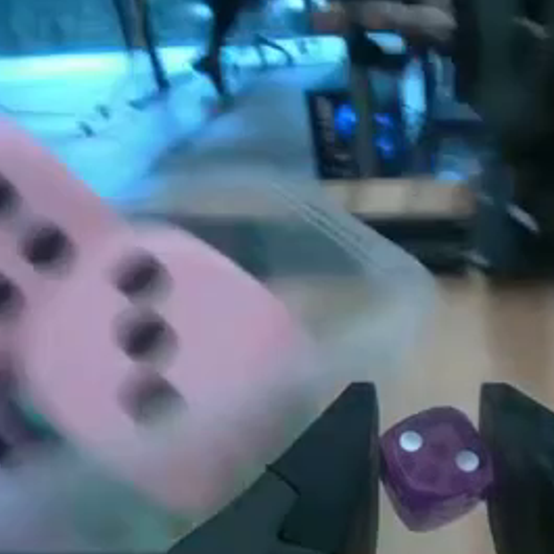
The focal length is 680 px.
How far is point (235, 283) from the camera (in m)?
0.23
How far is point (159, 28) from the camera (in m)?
4.50
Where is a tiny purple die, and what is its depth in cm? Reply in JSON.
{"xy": [433, 467], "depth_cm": 9.4}
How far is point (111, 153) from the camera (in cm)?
344.8
